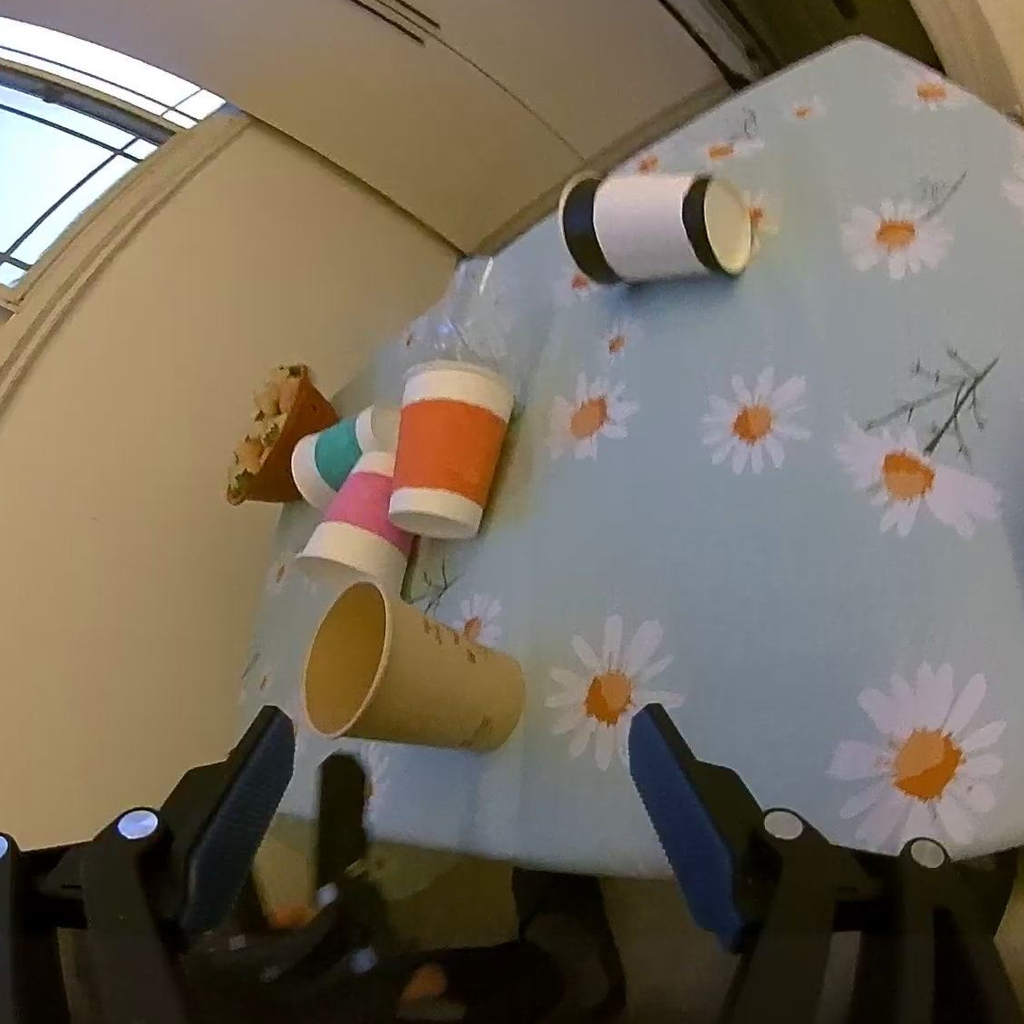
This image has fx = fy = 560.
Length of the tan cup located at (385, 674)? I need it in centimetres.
10.1 cm
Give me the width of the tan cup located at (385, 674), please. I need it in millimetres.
54 mm
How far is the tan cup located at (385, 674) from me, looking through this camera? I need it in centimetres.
20.3 cm
